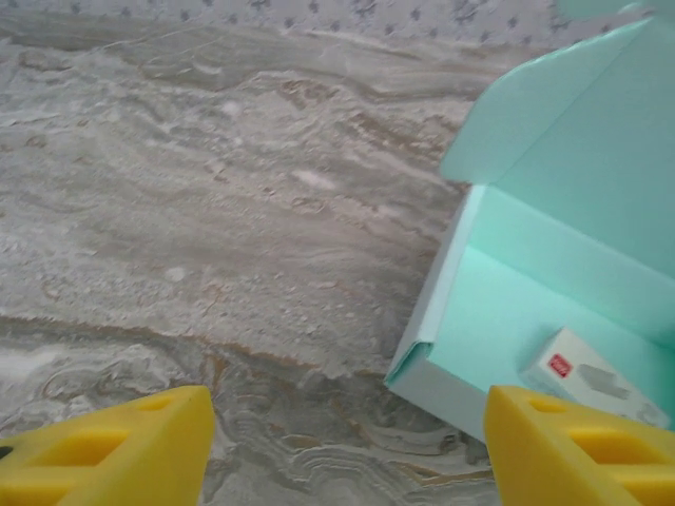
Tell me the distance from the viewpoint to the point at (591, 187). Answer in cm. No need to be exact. 18 cm.
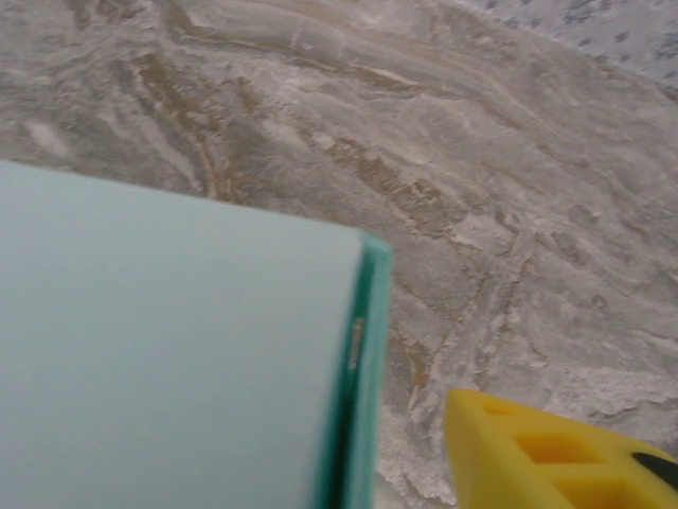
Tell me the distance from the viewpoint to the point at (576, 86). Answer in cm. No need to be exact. 42 cm.
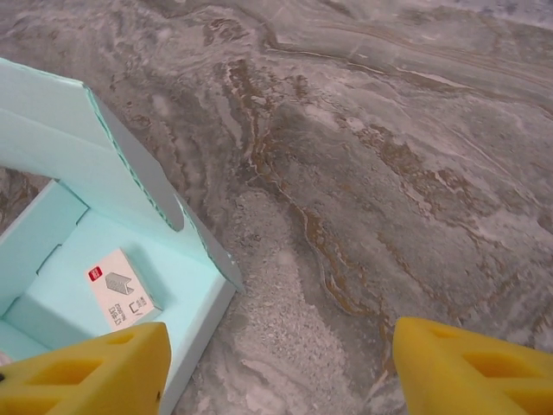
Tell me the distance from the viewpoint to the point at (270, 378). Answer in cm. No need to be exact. 21 cm.
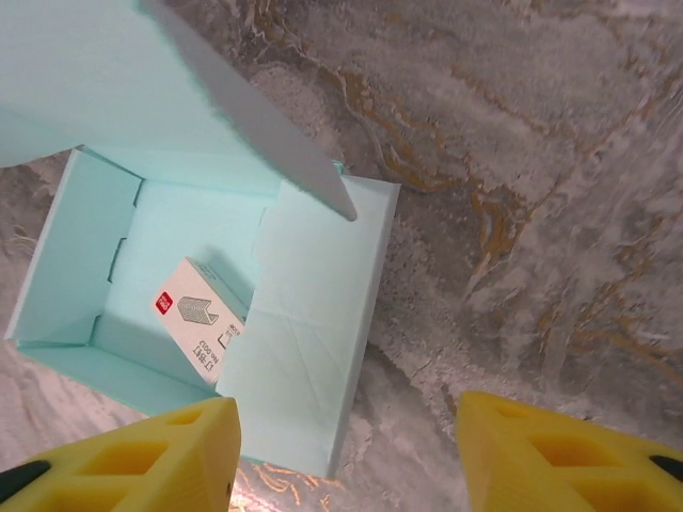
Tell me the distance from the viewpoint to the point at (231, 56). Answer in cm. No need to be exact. 24 cm.
